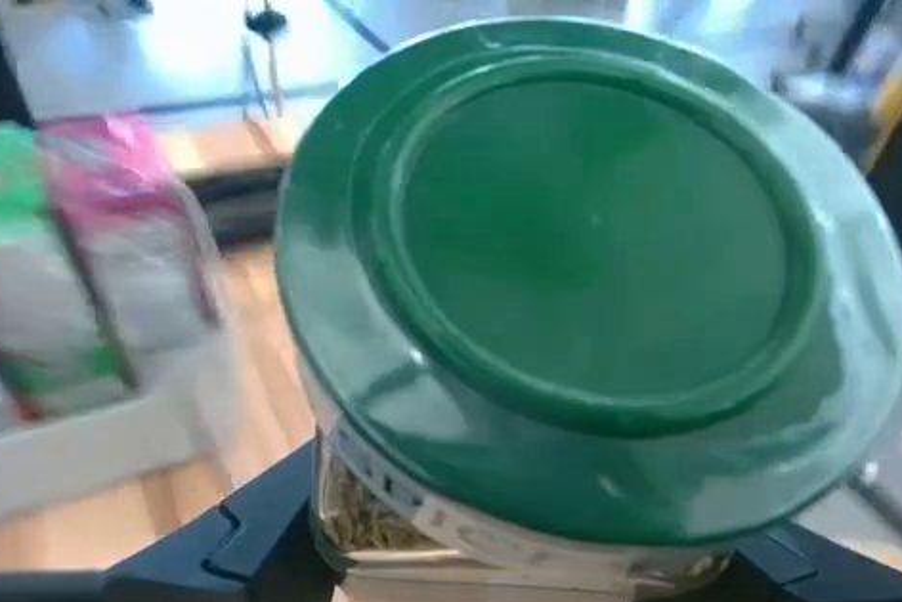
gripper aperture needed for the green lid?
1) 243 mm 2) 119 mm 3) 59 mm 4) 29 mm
3)
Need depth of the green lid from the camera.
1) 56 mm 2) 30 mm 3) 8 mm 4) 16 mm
1)
